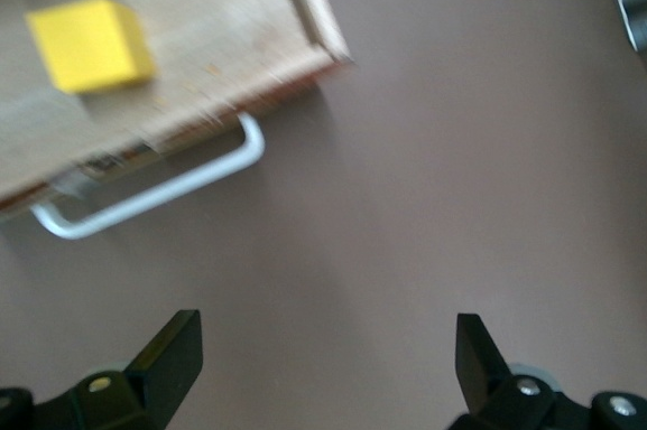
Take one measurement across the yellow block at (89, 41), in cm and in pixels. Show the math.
Real size ≈ 5.4 cm
Opposite edges: (80, 1), (101, 88)
Size in the image = √((101 − 80)² + (88 − 1)²) = 89 px
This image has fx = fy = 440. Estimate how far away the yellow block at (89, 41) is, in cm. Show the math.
Distance from the camera = focal length × real size / size in the image = 440 × 5.4 / 89 = 26.7 cm
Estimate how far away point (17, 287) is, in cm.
45.3
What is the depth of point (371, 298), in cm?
50.1
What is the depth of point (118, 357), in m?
0.475
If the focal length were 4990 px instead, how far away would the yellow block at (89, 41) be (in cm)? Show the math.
Distance from the camera = focal length × real size / size in the image = 4990 × 5.4 / 89 = 302.8 cm
